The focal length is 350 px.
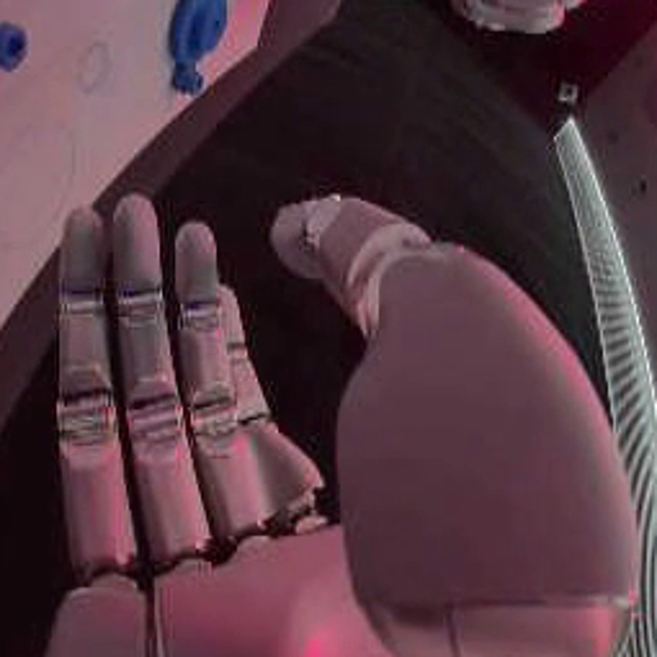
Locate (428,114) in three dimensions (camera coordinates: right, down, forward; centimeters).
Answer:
(43.4, -74.3, 135.6)

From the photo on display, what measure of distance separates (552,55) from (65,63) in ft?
9.79

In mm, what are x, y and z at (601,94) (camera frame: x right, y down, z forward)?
(1970, -1363, 1821)

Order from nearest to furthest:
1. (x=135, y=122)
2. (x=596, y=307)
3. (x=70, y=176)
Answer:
(x=70, y=176)
(x=135, y=122)
(x=596, y=307)

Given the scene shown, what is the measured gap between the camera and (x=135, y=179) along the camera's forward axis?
10.04 inches

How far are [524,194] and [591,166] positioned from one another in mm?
756

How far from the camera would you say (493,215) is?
1.29m

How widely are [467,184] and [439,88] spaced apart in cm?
54.3

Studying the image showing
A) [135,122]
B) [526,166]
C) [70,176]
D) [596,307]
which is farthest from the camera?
[526,166]

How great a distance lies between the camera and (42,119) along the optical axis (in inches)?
4.89

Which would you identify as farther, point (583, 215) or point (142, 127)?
point (583, 215)

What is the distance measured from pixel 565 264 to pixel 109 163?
1.82 meters

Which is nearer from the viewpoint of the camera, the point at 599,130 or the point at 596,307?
the point at 596,307

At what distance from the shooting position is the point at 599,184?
1595 millimetres

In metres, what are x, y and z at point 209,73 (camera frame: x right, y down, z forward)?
(-0.113, -0.196, 0.287)

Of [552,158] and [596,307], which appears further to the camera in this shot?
[552,158]

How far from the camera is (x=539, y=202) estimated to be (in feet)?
5.12

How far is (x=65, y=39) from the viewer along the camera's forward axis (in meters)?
0.11

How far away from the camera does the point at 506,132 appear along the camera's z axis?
1700mm

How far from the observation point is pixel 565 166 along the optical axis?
1942mm

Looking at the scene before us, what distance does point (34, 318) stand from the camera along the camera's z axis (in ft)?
0.63

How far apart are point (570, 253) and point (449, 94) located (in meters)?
0.91

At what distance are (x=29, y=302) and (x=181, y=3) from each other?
0.618 ft
